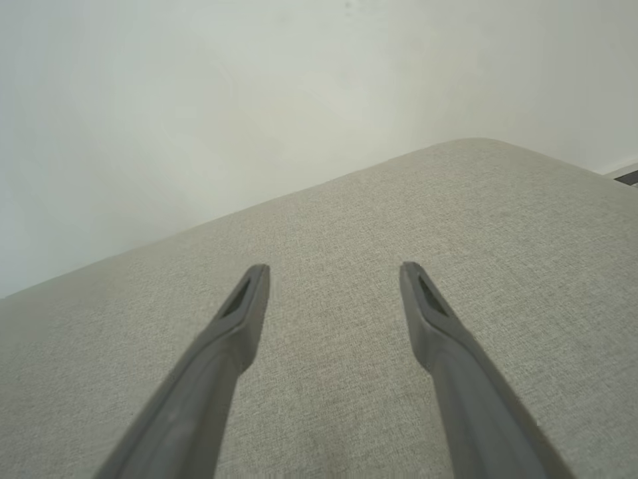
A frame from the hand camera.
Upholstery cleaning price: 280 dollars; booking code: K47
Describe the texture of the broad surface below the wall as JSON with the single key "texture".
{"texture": "fine woven, speckled fabric-like"}
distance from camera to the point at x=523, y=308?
18.2 cm
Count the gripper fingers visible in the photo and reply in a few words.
two fingers
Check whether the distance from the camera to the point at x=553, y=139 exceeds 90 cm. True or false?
false
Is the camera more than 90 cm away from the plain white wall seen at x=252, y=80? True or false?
false
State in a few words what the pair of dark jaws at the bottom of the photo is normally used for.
gripping and picking up objects
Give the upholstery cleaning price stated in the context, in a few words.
280 dollars
